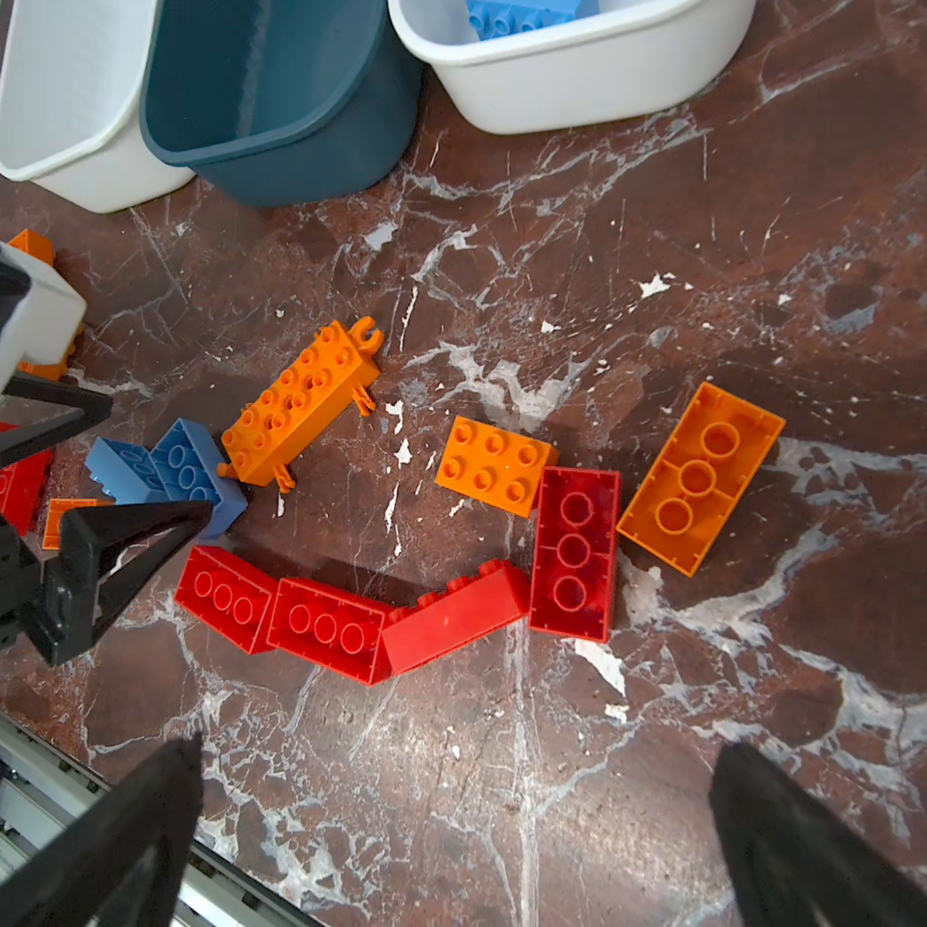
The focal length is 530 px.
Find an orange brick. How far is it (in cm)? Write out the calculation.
Pixel: (326, 381)
Opposite edges: (240, 478), (382, 333)
Size in the image = √((382 - 240)² + (478 - 333)²) = 203 px
Real size ≈ 10.9 cm
Depth = focal length × real size / size in the image = 530 × 10.9 / 203 = 28.5 cm
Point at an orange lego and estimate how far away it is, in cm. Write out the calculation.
Pixel: (718, 446)
Opposite edges: (654, 553), (745, 401)
Size in the image = √((745 - 654)² + (553 - 401)²) = 177 px
Real size ≈ 6.4 cm
Depth = focal length × real size / size in the image = 530 × 6.4 / 177 = 19.2 cm
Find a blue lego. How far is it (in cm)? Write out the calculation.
Pixel: (187, 455)
Opposite edges: (169, 429), (225, 530)
Size in the image = √((225 - 169)² + (530 - 429)²) = 115 px
Real size ≈ 7.0 cm
Depth = focal length × real size / size in the image = 530 × 7.0 / 115 = 32.3 cm
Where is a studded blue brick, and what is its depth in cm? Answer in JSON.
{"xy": [120, 465], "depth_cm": 31.8}
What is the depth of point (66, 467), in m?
0.388
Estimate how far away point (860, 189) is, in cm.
21.2
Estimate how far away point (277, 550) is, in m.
0.301
